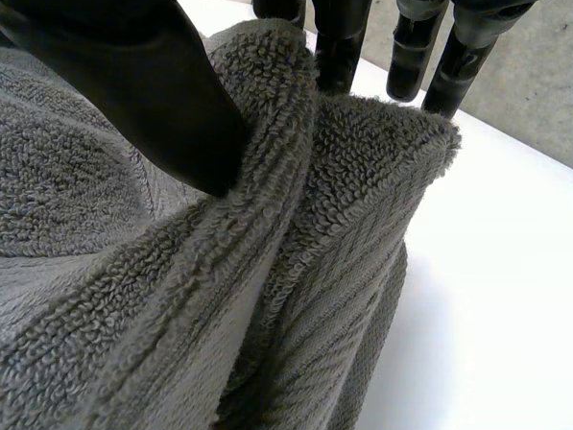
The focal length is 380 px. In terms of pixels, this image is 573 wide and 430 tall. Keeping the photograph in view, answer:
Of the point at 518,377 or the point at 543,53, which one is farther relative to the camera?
the point at 543,53

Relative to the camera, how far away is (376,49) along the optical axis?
27.84 inches

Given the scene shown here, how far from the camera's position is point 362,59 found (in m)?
0.722

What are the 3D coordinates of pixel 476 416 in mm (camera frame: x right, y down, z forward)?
(107, 114, 214)

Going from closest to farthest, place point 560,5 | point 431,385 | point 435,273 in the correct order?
point 431,385, point 435,273, point 560,5

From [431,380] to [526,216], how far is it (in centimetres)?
22.4

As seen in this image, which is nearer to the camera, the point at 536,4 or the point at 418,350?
the point at 418,350

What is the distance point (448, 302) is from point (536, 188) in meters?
0.240

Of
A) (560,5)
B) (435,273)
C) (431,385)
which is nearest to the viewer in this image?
(431,385)

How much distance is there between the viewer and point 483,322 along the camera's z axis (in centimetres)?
26.2

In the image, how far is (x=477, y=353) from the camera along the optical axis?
0.800 ft

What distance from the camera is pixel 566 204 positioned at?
40.9cm

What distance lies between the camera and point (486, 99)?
58.4 centimetres

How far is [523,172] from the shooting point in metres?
0.452

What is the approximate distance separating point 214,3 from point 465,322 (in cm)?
79.6

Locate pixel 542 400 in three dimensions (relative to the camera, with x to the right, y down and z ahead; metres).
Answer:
(0.152, 0.110, 0.224)

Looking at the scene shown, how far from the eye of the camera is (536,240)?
0.336 m

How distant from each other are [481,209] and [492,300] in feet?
0.372

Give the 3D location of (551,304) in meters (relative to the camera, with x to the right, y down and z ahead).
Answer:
(0.197, 0.067, 0.279)

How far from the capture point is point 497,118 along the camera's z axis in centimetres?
57.8

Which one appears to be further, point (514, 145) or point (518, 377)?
point (514, 145)

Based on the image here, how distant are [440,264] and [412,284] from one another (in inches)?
1.35

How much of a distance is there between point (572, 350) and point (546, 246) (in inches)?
4.33
